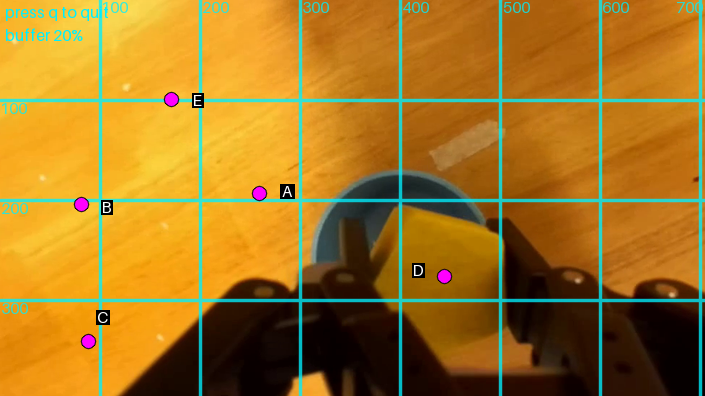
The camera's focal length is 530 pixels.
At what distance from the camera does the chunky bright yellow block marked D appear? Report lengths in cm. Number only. 15.4
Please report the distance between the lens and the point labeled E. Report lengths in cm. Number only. 33.1
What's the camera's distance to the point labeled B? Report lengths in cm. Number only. 34.5
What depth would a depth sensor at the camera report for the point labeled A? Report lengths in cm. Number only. 32.6
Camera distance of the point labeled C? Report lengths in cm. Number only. 35.2
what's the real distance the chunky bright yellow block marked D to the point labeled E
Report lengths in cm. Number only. 24.1
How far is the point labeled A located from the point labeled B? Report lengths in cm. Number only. 12.4
